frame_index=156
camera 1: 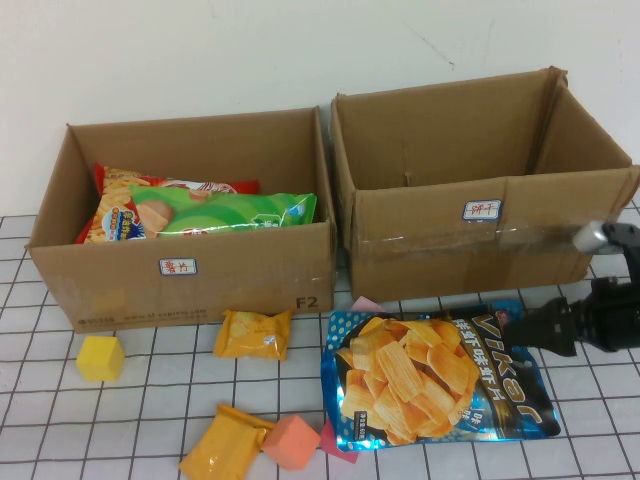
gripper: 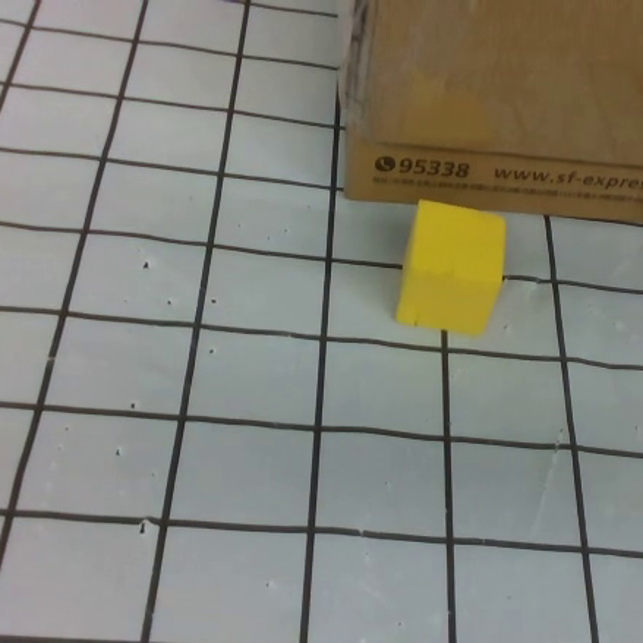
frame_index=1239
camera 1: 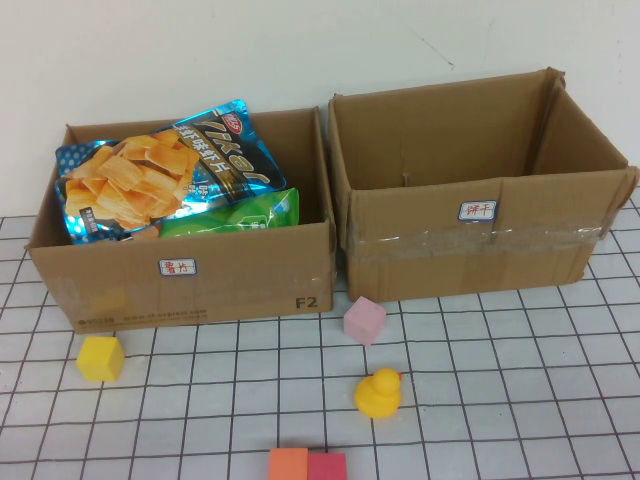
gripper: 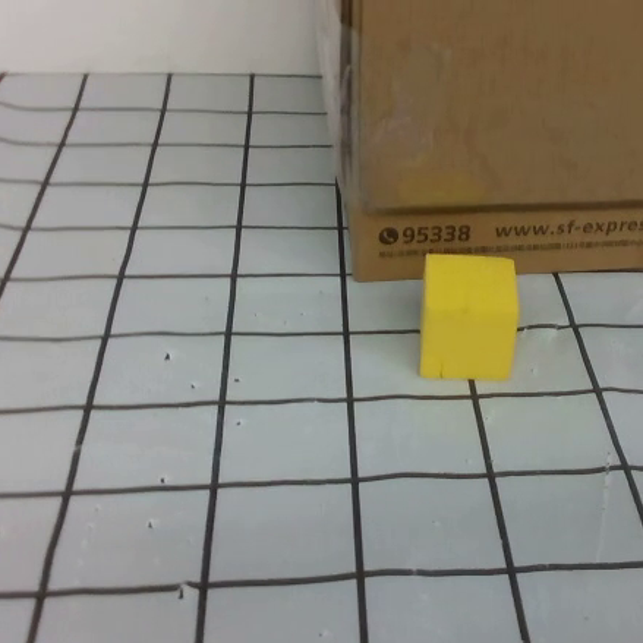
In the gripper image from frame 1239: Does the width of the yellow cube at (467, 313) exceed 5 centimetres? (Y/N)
N
